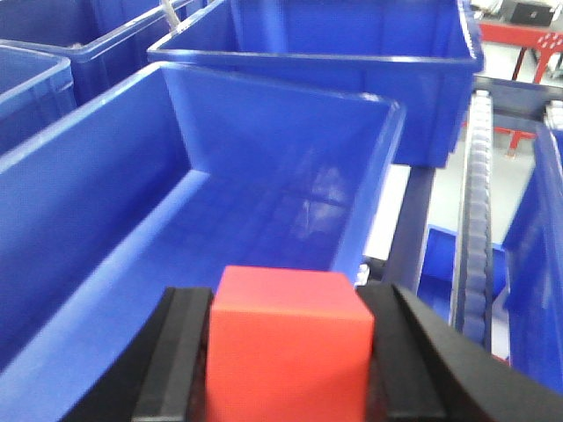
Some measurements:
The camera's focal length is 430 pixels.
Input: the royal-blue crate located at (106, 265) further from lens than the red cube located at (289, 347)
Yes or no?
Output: yes
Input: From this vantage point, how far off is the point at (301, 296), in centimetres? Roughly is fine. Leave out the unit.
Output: 10
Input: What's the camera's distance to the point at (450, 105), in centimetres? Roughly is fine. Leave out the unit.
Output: 60
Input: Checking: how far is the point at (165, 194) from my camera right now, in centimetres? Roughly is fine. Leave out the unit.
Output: 66
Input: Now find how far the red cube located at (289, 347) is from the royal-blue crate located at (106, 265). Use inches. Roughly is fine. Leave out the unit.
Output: 20
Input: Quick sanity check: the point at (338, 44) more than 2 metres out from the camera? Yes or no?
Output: no
